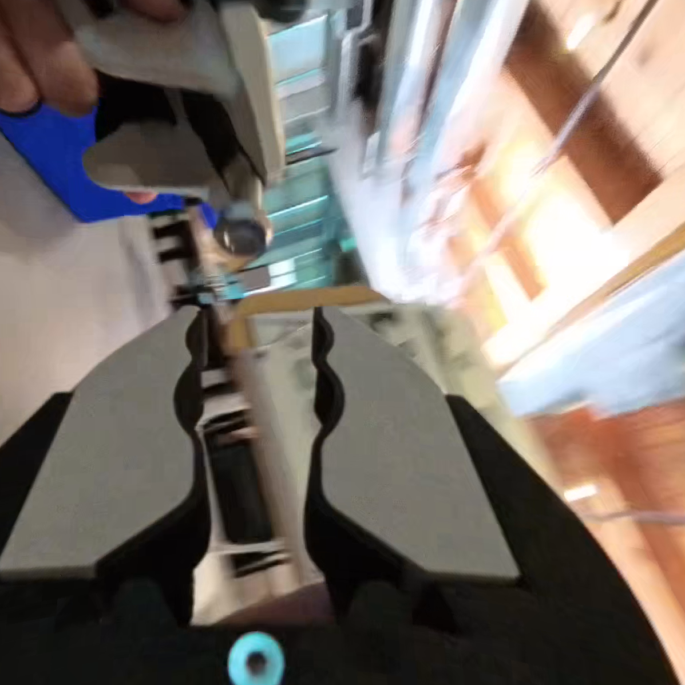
Could you check if pixel (440, 427) is closer to the camera than 0.04 m? Reply YES or NO. -> NO
Could you check if pixel (609, 162) is closer to the camera than 5 m? Reply YES or NO. -> YES
Could you check if pixel (248, 281) is closer to the camera than 8.4 m? Reply YES or NO. -> YES
Could you check if pixel (682, 660) is closer to the camera than 2 m? Reply YES or NO. -> NO
Could you check if pixel (174, 574) is closer to the camera than 0.035 m? Reply YES or NO. -> NO
Could you check if pixel (470, 587) is closer to the camera than 0.1 m? Reply YES or NO. -> YES
Can you tell how far pixel (214, 428) is from the camera in m? A rough figure will do. Number only. -> 1.9
